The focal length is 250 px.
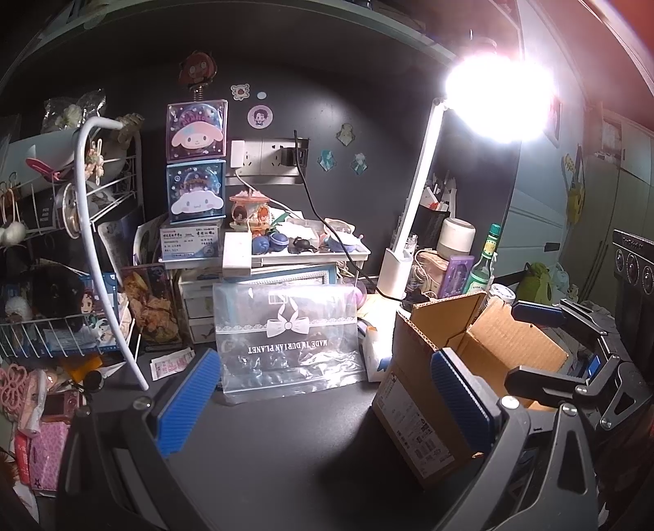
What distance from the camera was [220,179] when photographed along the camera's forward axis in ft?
1.05

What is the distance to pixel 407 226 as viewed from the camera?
1.537 ft

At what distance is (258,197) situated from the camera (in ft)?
1.26

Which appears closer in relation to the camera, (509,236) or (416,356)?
(416,356)

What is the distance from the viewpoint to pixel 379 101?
469 millimetres

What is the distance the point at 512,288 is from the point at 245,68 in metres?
1.21

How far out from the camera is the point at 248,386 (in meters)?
0.31

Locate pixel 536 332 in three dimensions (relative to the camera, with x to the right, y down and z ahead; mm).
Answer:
(277, 74, 237)

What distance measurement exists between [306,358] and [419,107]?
630 mm

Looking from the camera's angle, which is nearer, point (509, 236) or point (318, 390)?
point (318, 390)

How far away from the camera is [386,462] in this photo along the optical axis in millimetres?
244

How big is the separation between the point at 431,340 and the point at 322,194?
0.38m

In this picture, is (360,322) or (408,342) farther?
(360,322)

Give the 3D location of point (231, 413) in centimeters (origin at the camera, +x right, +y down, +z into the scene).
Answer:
(-12.8, 18.6, 28.5)

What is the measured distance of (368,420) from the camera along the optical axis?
0.30 meters

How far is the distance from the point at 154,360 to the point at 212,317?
5.24 inches

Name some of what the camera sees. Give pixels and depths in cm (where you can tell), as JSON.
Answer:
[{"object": "lit desk lamp", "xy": [413, 204], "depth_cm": 44.0}, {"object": "white wire rack", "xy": [61, 261]}]

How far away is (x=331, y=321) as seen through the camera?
1.283ft
